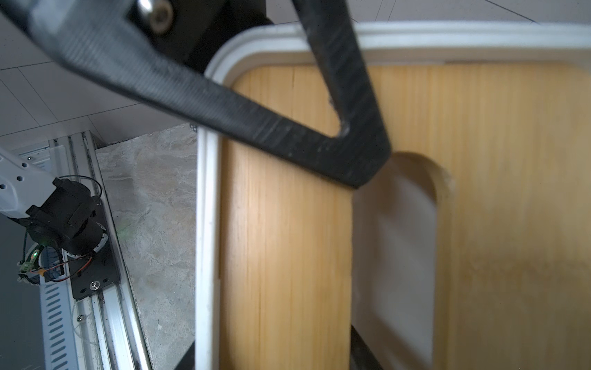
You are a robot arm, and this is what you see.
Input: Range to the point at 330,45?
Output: 6.7 cm
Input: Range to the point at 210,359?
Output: 6.3 cm
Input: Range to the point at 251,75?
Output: 7.4 cm
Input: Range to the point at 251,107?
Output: 6.2 cm
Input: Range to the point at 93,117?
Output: 57.7 cm
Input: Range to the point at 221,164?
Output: 7.3 cm
